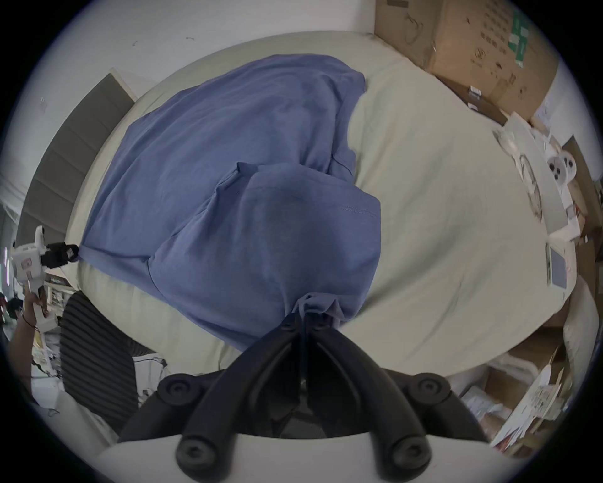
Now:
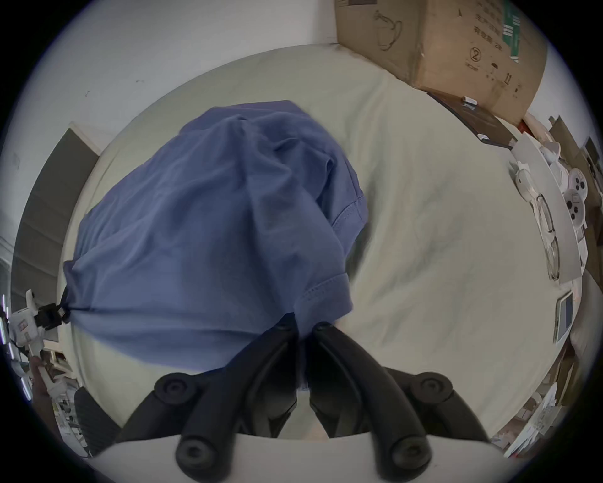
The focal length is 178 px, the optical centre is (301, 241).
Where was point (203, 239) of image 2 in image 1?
[267, 109]
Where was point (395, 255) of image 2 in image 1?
[387, 124]
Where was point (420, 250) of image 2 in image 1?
[403, 127]
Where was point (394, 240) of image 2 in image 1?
[387, 119]
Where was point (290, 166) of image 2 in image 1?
[327, 84]
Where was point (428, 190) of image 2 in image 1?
[413, 108]
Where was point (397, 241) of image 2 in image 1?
[388, 120]
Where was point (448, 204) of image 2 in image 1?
[426, 117]
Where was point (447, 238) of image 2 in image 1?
[423, 129]
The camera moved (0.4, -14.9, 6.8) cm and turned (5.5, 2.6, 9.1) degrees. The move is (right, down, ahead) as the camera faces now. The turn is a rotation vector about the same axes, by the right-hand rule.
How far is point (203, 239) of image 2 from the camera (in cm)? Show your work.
Same point in image 1: (267, 109)
Lens distortion: too large to triangulate
Depth: about 14.4 cm
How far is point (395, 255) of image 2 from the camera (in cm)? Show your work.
Same point in image 1: (387, 124)
Lens distortion: too large to triangulate
Depth: about 12.0 cm
